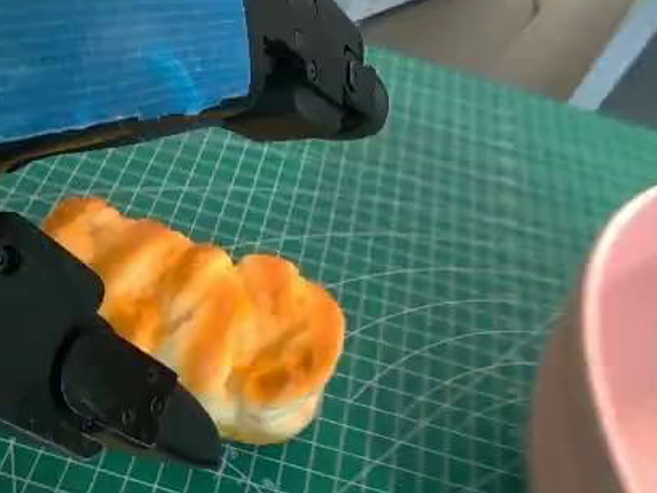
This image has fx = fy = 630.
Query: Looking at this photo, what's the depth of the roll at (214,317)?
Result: 19.5cm
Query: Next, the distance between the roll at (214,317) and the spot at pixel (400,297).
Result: 9.8cm
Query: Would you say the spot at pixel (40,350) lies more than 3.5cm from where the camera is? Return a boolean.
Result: True
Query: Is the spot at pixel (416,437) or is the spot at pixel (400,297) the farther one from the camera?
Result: The spot at pixel (400,297)
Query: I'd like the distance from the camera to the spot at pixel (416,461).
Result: 22.7cm
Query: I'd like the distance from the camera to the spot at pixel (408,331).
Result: 25.9cm
